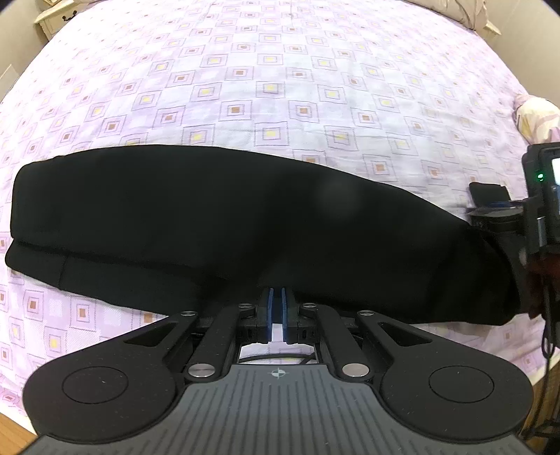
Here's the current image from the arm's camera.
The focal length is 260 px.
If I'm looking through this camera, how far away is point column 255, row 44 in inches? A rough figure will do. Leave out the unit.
13
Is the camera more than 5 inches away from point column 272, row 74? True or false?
true
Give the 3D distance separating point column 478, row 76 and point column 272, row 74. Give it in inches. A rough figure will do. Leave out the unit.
19
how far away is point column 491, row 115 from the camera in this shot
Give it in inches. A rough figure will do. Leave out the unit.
13
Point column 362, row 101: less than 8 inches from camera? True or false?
false
